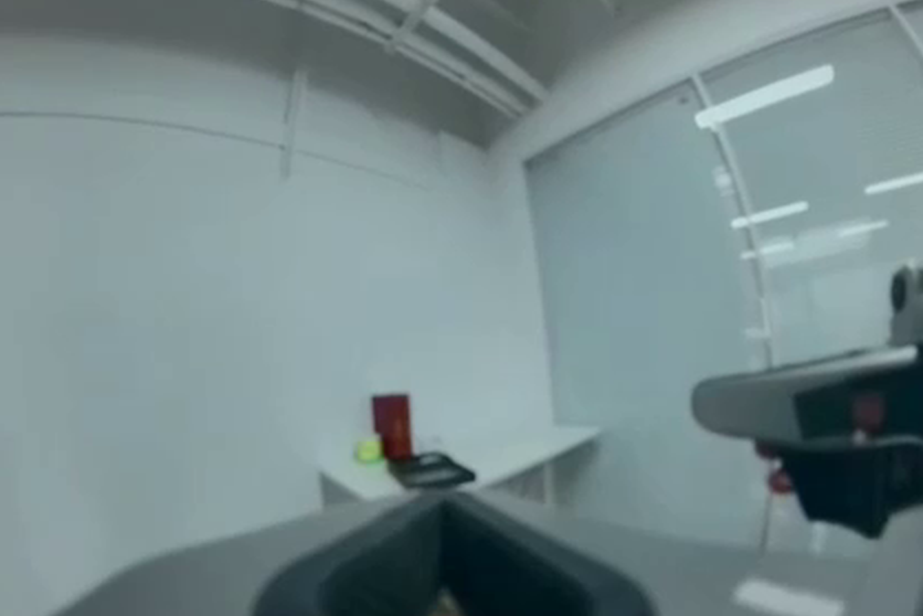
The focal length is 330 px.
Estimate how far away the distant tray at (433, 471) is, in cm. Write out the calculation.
Real size ≈ 27.3 cm
Edges: (389, 470), (471, 470)
Apparent size = 471 - 389 = 82 px
Distance = focal length × real size / apparent size = 330 × 27.3 / 82 = 109.9 cm
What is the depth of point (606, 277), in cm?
156.8
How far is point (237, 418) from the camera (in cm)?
107.1
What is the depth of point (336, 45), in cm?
155.2
